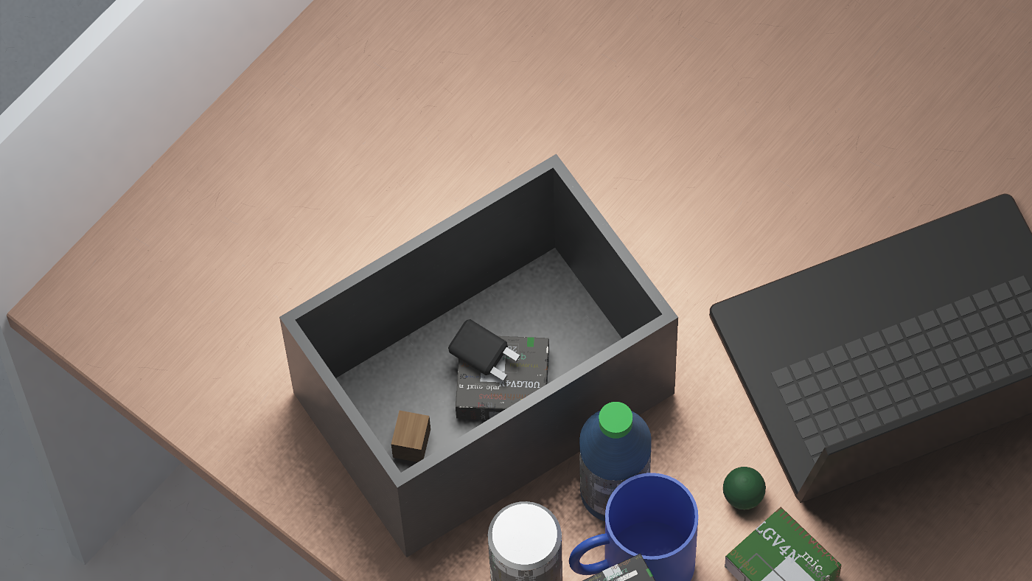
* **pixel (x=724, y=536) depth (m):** 3.34
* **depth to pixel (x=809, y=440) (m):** 3.36
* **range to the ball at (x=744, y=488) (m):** 3.31
